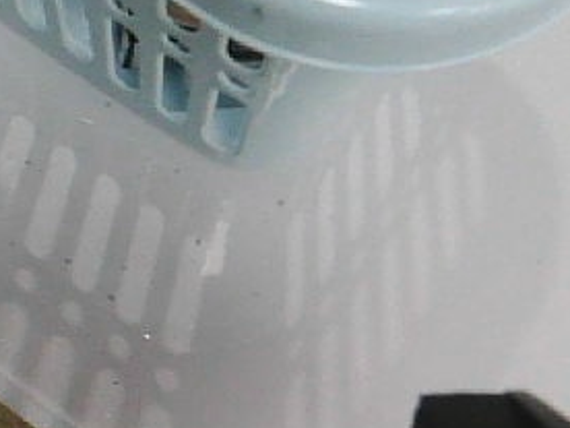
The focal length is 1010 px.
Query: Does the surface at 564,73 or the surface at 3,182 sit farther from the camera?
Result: the surface at 564,73
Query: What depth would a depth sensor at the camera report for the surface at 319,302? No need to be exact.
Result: 37cm
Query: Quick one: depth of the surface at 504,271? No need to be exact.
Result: 38cm
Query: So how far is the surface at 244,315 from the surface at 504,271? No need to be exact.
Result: 10cm
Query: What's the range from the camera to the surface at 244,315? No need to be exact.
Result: 36cm
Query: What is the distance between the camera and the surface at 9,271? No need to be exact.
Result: 35cm
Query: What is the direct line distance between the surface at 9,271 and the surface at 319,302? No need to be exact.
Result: 11cm
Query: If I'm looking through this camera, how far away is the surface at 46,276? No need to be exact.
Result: 35cm
